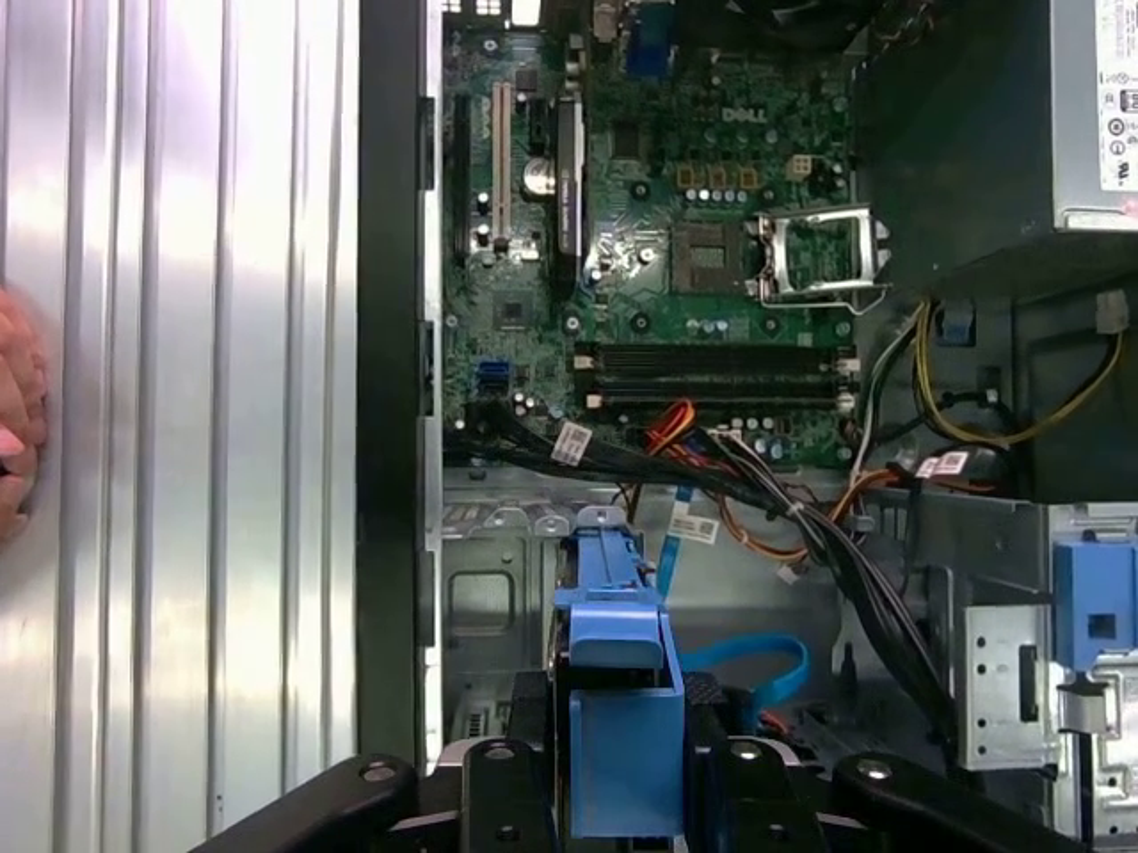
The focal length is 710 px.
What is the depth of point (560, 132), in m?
0.325
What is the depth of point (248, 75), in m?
0.395
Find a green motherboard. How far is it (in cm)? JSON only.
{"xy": [676, 233], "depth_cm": 39.7}
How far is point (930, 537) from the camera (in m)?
0.332
